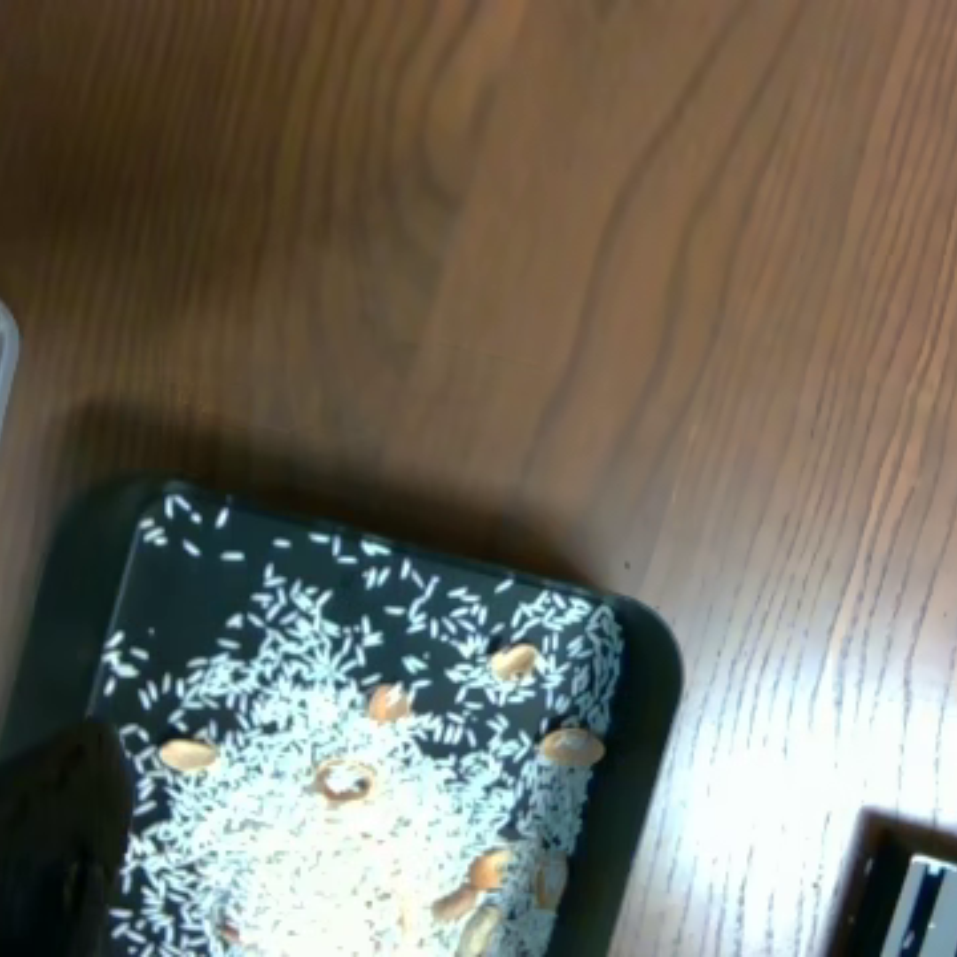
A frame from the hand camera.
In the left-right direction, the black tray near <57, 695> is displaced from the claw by 15.6 cm to the left.
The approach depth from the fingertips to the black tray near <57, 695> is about 15.0 cm.
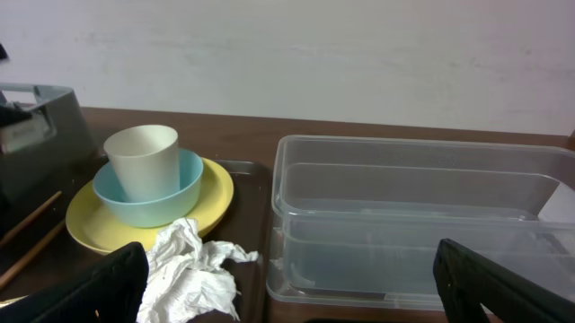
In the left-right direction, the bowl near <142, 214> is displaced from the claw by 14.8 cm to the left.
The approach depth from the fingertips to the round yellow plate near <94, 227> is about 18.2 cm.
